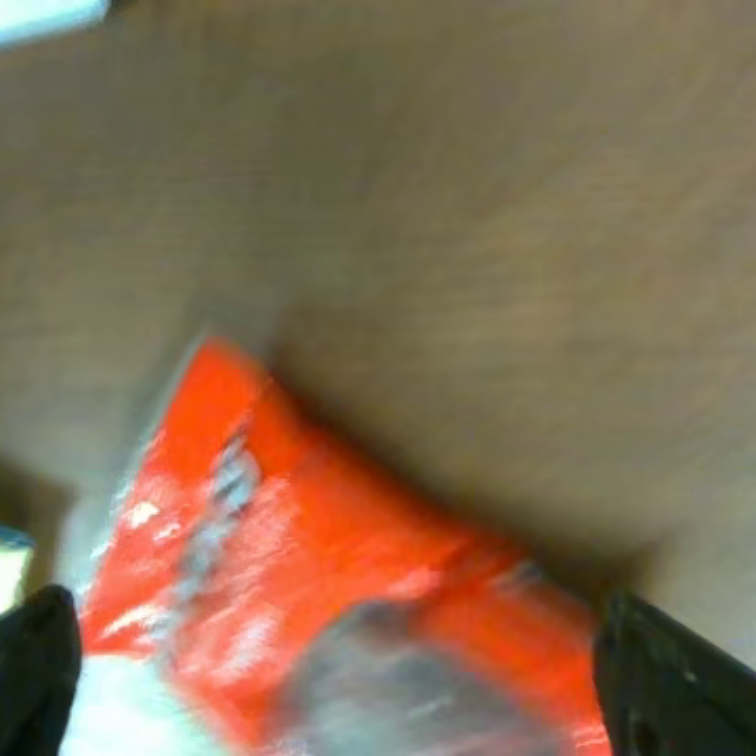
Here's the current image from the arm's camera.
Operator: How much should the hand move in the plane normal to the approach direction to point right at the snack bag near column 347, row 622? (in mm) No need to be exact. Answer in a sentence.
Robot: The sideways and vertical offset from the gripper's axis to the snack bag near column 347, row 622 is 3 millimetres right and 48 millimetres down.
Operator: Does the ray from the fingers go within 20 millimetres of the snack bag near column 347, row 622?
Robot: no
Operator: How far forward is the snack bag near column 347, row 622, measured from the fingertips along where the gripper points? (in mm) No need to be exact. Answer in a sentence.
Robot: Measured along the approach axis, the fingertips are short of the snack bag near column 347, row 622 by 49 millimetres.
